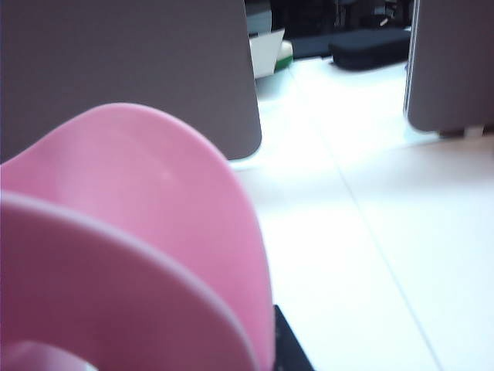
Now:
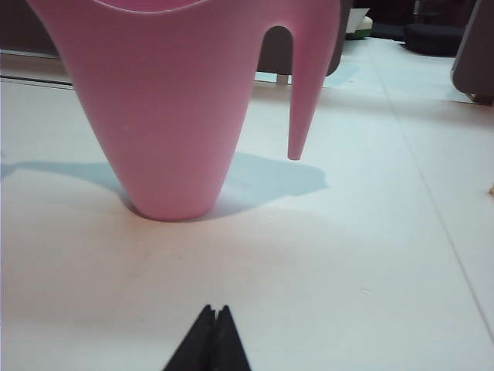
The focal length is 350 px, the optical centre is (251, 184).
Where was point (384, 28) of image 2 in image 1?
[307, 47]
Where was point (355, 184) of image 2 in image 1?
out of view
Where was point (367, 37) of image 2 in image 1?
[291, 63]
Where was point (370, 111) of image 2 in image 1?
[319, 200]
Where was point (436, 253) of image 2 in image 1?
out of view
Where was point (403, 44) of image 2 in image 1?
[332, 62]
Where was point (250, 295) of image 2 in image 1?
out of view
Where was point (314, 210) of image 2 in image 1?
out of view
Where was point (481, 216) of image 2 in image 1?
out of view
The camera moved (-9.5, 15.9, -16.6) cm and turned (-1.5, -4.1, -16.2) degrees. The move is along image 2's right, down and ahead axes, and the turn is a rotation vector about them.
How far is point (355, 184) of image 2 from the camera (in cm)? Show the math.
Same point in image 1: out of view, so can't triangulate
Depth by eye ≈ 40.8 cm
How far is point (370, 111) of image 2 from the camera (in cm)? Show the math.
Same point in image 1: (319, 200)
Lens distortion: small
With the camera's turn undone = (319, 200) rotated by (1.5, 4.1, 16.2) degrees = (339, 213)
Shift in y = 213 - 111 = 102 px
Pixels from centre = 213 - 184 = 29 px
Depth = (focal length × move down - pixels from centre × move ahead) / shift = (350 × 15.9 - 29 × (-16.6)) / 102 = (5565 - (-481.4)) / 102 = 6046.4 / 102 = 59.3 cm
